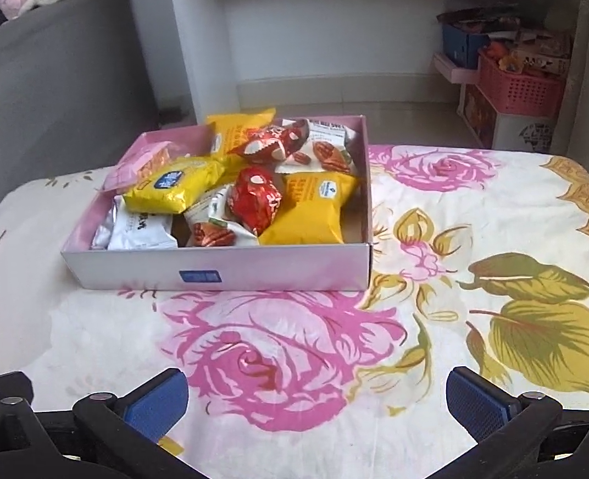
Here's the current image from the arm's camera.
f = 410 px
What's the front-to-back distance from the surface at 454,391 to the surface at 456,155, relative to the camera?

~31.1 cm

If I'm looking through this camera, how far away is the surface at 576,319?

~25.5 cm

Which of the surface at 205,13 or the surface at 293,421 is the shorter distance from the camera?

the surface at 293,421

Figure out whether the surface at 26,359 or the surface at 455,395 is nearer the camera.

the surface at 455,395

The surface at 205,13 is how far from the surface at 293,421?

~93.9 cm

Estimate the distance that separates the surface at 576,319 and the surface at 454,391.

~22.1 cm

